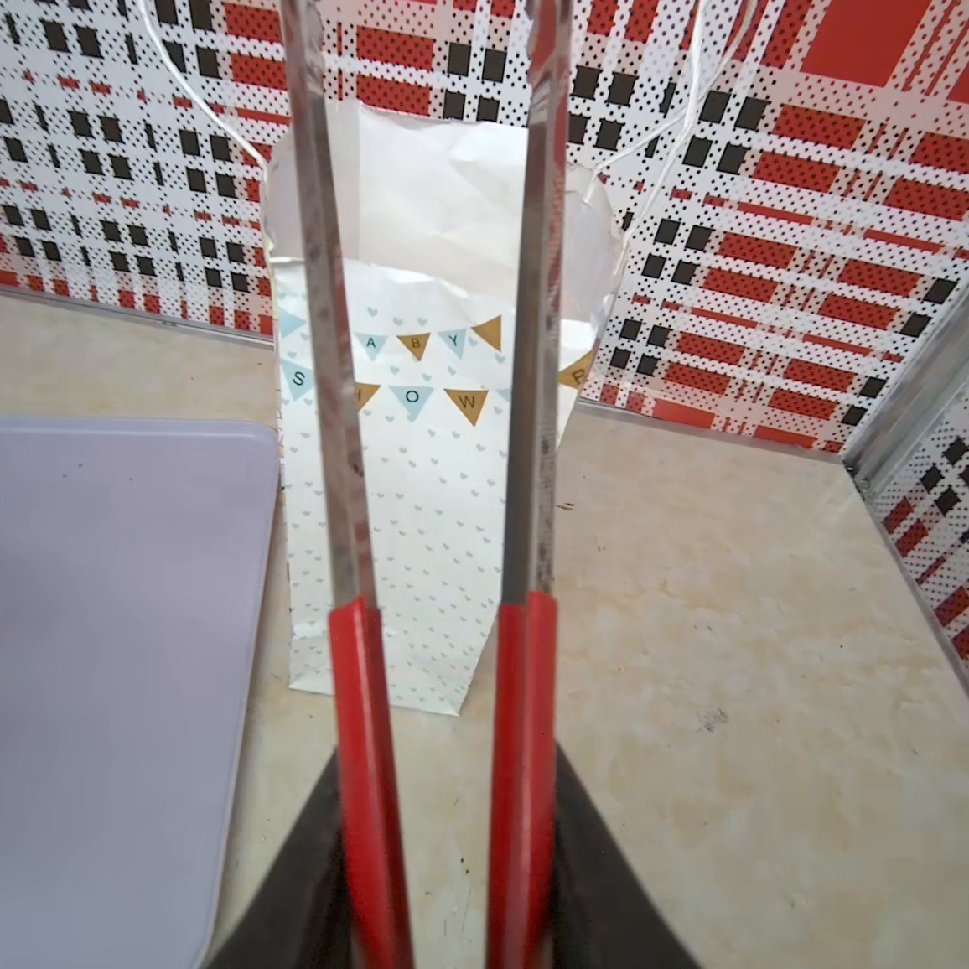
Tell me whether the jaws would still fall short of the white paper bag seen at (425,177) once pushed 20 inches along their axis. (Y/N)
N

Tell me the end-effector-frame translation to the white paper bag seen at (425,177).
0.3 inches left; 3.1 inches up; 12.5 inches forward

